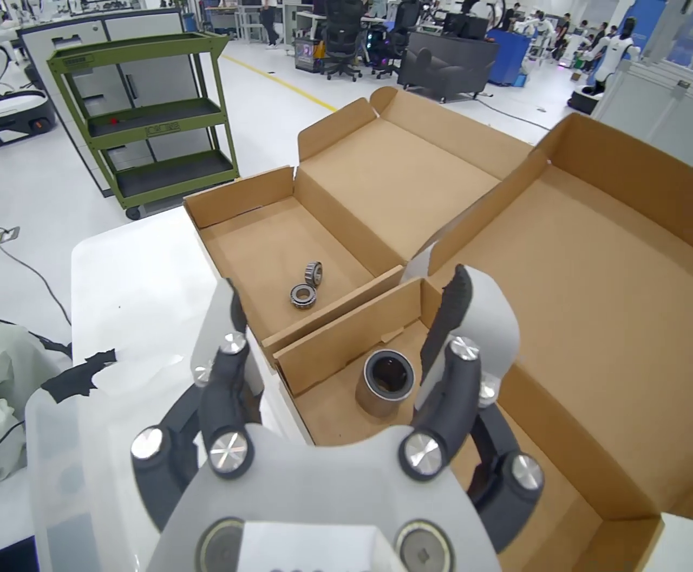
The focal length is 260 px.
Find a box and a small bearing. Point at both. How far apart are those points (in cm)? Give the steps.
Box: at (350, 211), depth ≈ 41.3 cm
Small bearing: at (304, 297), depth ≈ 38.4 cm
Offset in the image plane ≈ 15.1 cm
Depth offset = 41.3 − 38.4 = 2.9 cm
Straight-line distance = √(offset in the image plane² + depth offset²) = √(15.1² + 2.9²) = 15.4 cm
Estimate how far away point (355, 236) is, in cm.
41.8
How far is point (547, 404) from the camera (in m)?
0.234
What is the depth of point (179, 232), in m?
0.467
